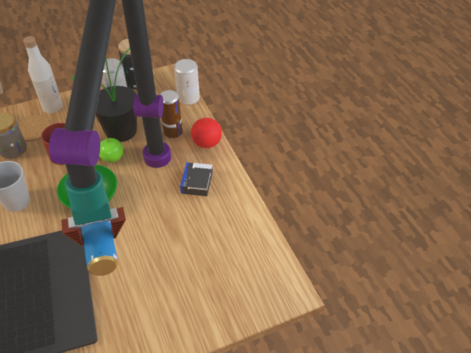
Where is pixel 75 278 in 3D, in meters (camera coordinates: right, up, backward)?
(-0.352, -0.224, -1.151)

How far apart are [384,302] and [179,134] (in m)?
1.200

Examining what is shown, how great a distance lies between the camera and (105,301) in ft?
3.698

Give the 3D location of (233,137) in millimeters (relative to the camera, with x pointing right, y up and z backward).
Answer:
(-10, 208, -2770)

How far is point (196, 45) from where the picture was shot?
10.894ft

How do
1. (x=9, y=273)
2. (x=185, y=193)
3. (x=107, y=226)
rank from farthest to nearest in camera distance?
(x=185, y=193)
(x=9, y=273)
(x=107, y=226)

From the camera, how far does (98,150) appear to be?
83.1 centimetres

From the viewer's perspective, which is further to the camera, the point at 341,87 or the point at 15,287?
the point at 341,87

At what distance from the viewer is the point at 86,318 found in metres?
1.088

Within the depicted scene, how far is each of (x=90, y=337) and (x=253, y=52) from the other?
2498 millimetres

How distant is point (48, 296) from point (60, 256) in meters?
0.100

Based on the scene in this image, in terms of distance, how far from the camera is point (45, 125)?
4.879 ft

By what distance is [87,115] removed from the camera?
81.2cm

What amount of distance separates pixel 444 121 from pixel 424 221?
2.367ft

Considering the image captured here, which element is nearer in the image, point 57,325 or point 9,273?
point 57,325

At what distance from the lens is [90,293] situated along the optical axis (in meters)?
1.126

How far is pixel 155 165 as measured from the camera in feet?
4.490
